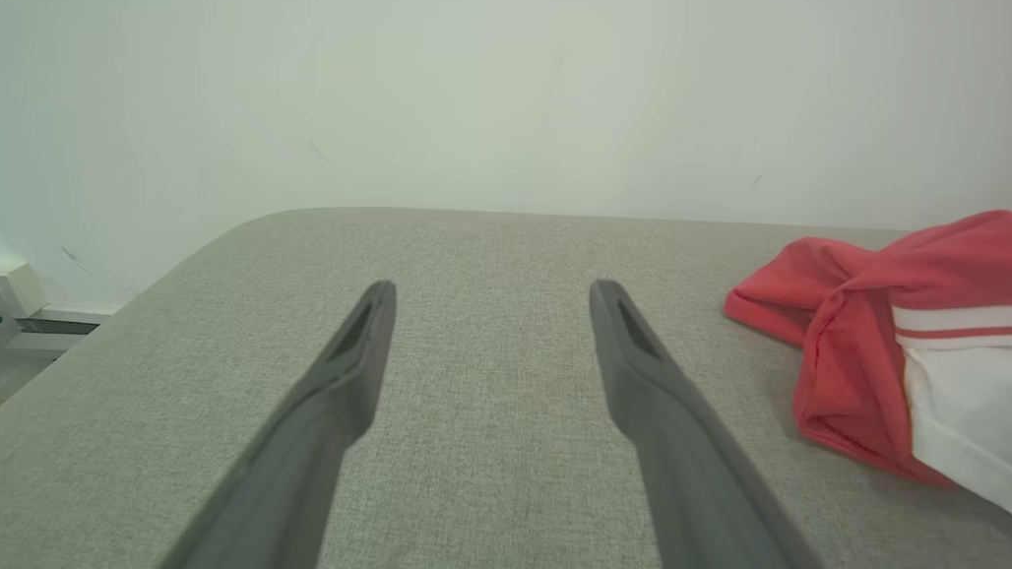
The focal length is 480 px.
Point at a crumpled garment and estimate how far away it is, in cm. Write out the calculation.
Pixel: (940, 300)
Edge pixels: (889, 471), (1004, 211)
Apparent size = √((1004 − 889)² + (471 − 211)²) = 284 px
True size ≈ 12.6 cm
Distance from the camera = focal length × true size ÷ apparent size = 480 × 12.6 ÷ 284 = 21.3 cm
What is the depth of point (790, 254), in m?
0.291
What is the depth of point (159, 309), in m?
0.349
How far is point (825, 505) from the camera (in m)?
0.202
